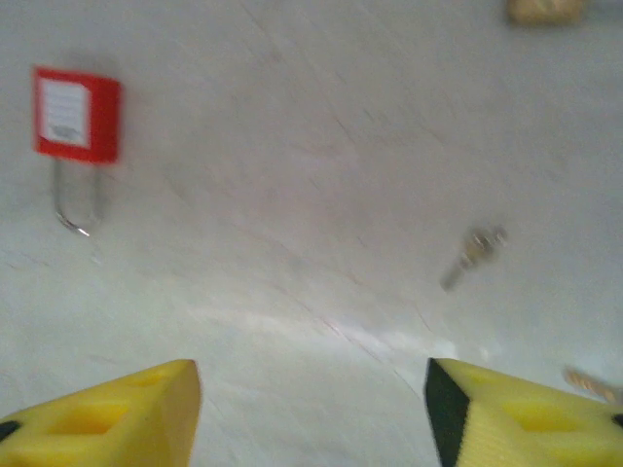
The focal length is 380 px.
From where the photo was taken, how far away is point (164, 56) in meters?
0.200

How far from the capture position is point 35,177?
23.3cm

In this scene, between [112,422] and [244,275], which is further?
[244,275]

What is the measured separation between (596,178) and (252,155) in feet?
0.531

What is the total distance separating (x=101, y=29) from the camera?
0.672ft

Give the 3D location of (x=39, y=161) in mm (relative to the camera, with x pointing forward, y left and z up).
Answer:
(230, 162, 45)

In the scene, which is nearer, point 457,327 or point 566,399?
point 566,399

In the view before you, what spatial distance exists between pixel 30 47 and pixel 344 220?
0.667ft

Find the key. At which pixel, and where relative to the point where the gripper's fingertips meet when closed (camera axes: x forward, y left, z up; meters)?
[474, 254], offset (0.094, -0.081, 0.025)

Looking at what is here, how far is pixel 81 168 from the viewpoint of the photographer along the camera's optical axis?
0.225 metres

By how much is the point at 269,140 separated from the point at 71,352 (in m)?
0.198

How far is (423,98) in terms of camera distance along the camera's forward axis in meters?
0.178

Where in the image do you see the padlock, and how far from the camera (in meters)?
(75, 114), 0.196 meters

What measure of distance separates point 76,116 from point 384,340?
0.655ft

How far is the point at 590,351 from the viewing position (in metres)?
0.185

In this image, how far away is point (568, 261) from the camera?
178mm

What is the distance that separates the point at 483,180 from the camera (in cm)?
17.9

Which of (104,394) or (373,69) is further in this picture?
(373,69)

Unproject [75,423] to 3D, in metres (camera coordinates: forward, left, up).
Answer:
(0.069, 0.042, -0.034)
